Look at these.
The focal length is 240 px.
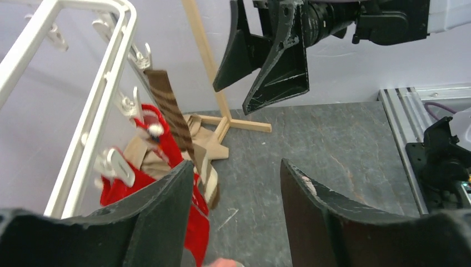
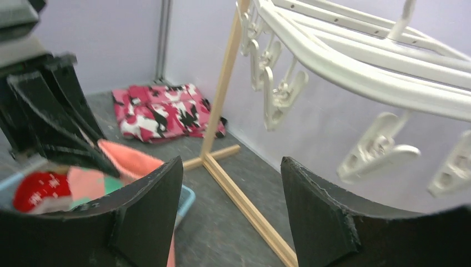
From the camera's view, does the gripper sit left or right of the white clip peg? Left.
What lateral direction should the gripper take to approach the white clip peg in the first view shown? Left.
